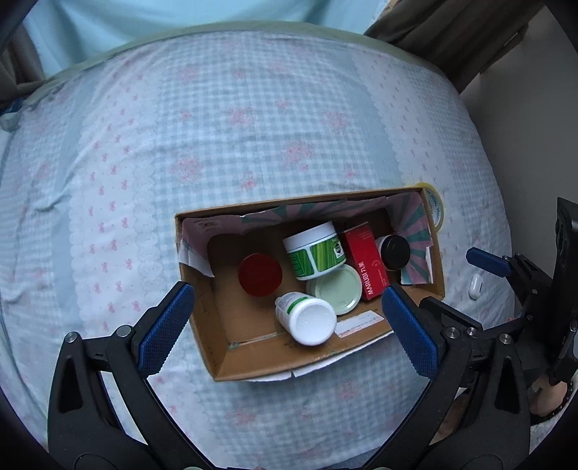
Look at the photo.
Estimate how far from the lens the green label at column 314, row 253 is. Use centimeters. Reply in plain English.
The estimated depth of the green label at column 314, row 253 from the camera is 25.2 cm.
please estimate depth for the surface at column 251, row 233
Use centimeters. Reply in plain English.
The range from the camera to the surface at column 251, row 233 is 29.9 cm.
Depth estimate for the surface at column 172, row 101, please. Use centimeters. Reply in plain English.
Relative to the camera, the surface at column 172, row 101 sits at a depth of 31.1 cm.
